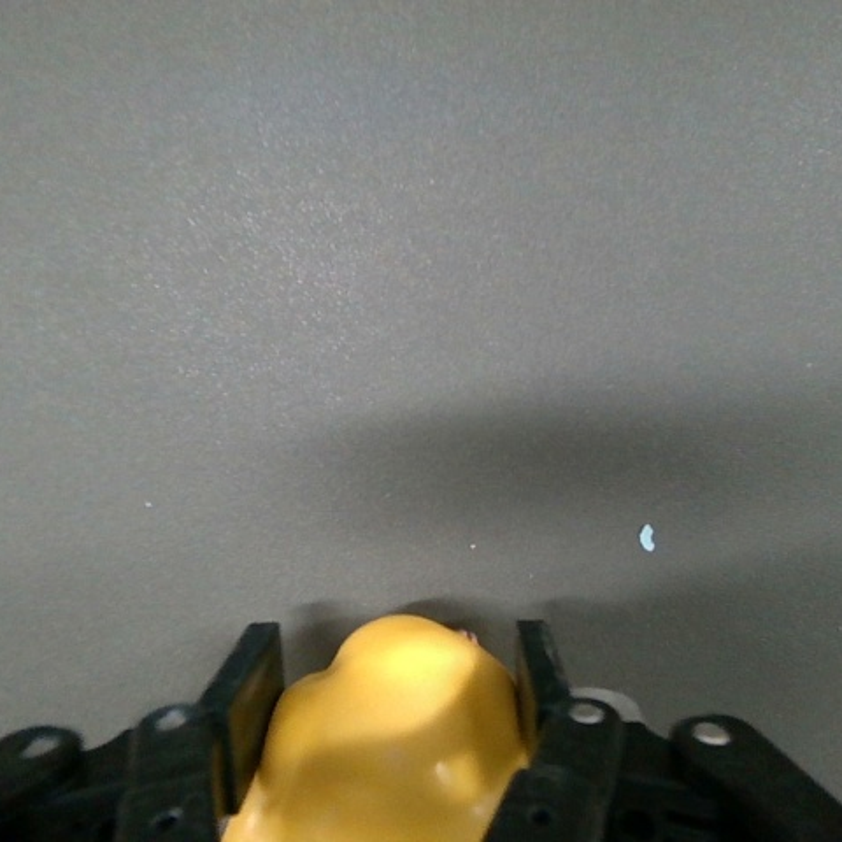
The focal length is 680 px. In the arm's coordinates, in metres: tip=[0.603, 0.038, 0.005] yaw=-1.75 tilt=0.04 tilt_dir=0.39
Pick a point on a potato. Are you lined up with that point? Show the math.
Potato: at (386, 727)
Spot straight below the gripper: (399, 685)
Gap right in the picture ≈ 0.000 m
Gap up in the picture ≈ 0.006 m (measured in the arm's xy plane; from this camera angle, the point appears below the landing spot)
Picture right, in the arm's axes = (cos(yaw), sin(yaw)) = (cos(-1.75), sin(-1.75)) = (-0.178, -0.984)
Picture up, in the arm's axes = (-sin(yaw), cos(yaw)) = (0.984, -0.178)
Move = gap right × picture right + gap up × picture up = 0.000 × (-0.178, -0.984) + 0.006 × (0.984, -0.178) = (0.006, -0.001) m
Goal = tip + move = (0.603, 0.038) + (0.006, -0.001) = (0.609, 0.037) m
Length of the move = √(0.006² + (-0.001)²) = 0.006 m
Lined up (within 0.02 m)? 0.006 < 0.02, so yes
